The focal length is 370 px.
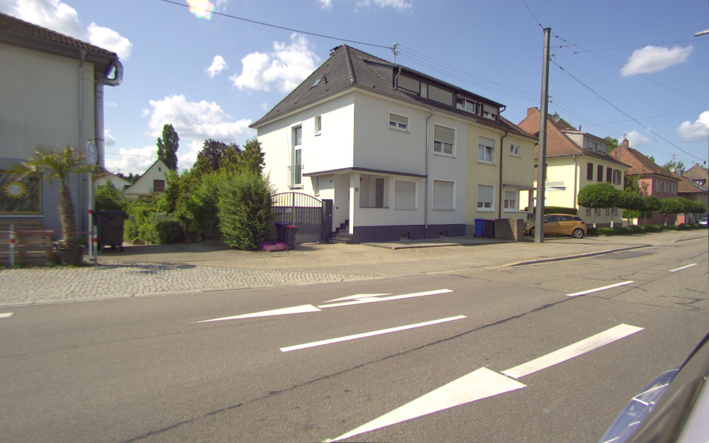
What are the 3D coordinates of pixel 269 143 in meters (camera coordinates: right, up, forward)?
(-4.91, 4.33, 22.34)

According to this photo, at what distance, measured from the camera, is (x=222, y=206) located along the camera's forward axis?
13.4m

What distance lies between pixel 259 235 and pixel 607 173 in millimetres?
36387

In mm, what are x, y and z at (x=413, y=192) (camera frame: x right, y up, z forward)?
(3249, 1227, 18650)

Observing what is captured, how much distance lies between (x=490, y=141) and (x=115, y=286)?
70.9 feet

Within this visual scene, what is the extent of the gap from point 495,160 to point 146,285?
21904 millimetres

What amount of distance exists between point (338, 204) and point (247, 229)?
5.42m

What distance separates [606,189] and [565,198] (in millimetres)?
5578

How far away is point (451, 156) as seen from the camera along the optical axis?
20.4m

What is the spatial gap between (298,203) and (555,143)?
2715cm

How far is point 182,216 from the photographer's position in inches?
890

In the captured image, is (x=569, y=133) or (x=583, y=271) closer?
(x=583, y=271)

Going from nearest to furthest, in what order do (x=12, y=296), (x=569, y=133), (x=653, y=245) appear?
(x=12, y=296) → (x=653, y=245) → (x=569, y=133)

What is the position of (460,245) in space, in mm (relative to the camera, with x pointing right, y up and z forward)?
(4942, -1207, 16345)

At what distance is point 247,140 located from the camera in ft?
53.8

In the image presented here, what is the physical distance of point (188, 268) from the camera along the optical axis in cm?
930

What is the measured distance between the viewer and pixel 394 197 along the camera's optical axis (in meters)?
17.7

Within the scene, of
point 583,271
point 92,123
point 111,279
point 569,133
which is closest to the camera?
point 111,279

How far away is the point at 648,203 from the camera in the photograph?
36098 millimetres

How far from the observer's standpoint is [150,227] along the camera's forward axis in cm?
2699

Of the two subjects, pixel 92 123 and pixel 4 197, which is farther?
pixel 92 123

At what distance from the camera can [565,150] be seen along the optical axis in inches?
1304

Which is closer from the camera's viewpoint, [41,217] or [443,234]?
[41,217]
